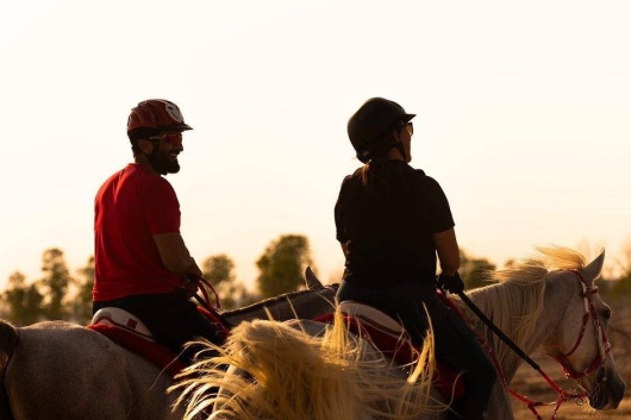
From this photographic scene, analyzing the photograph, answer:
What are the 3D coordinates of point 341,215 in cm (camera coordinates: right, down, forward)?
(15, 3, 789)

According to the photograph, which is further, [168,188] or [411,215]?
[168,188]

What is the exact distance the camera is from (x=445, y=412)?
740 centimetres

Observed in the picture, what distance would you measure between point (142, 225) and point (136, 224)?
0.04 m

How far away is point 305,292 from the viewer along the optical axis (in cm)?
1022

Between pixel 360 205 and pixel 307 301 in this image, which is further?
pixel 307 301

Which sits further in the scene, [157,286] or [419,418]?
[157,286]

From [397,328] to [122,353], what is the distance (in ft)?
7.47

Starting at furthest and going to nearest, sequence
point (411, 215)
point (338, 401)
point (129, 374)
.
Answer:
1. point (129, 374)
2. point (411, 215)
3. point (338, 401)

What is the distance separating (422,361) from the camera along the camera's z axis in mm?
6740

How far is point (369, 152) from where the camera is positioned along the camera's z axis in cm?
793

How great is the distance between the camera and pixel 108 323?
922cm

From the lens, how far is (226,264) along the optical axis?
58.1 m

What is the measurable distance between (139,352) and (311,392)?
3.02 metres

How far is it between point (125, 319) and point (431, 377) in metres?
3.05

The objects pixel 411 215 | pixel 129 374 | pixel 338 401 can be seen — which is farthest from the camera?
pixel 129 374

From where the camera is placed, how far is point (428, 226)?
766cm

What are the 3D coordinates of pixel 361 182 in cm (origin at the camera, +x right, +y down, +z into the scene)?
(26, -15, 773)

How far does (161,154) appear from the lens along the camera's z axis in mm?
9638

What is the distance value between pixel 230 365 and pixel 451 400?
1.22m

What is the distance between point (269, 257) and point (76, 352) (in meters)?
49.8

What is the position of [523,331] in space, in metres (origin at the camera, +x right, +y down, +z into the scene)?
(1.32, 0.77, 8.73)

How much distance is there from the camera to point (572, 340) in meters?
9.10
